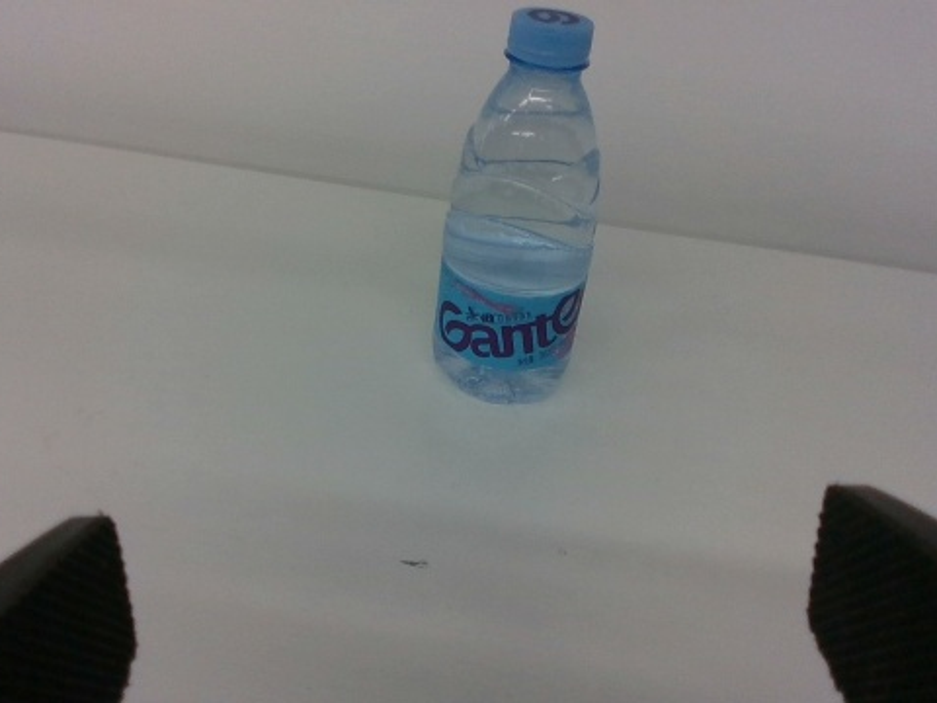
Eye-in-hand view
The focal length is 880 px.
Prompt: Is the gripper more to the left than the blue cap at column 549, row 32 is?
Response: Yes

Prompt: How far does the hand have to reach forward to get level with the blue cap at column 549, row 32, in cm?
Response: 22 cm

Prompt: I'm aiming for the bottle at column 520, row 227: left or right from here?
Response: Right

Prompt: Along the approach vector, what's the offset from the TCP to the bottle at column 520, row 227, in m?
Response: 0.24 m

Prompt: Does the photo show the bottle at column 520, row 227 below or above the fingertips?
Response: Above

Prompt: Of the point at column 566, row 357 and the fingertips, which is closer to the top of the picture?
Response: The point at column 566, row 357

